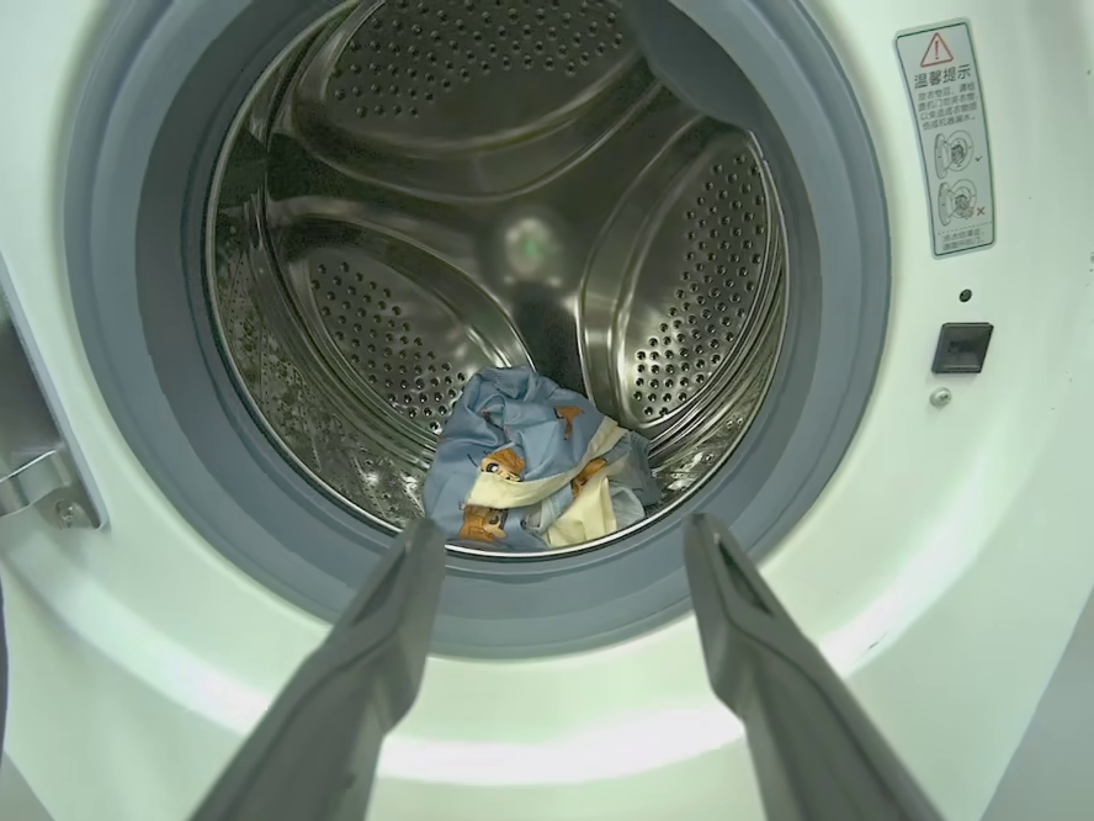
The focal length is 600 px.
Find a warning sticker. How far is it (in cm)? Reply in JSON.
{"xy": [935, 47], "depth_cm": 19.8}
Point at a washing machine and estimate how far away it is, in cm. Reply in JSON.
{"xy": [837, 226], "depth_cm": 22.3}
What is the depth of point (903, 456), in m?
0.266
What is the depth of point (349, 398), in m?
0.606
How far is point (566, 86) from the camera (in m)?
0.498
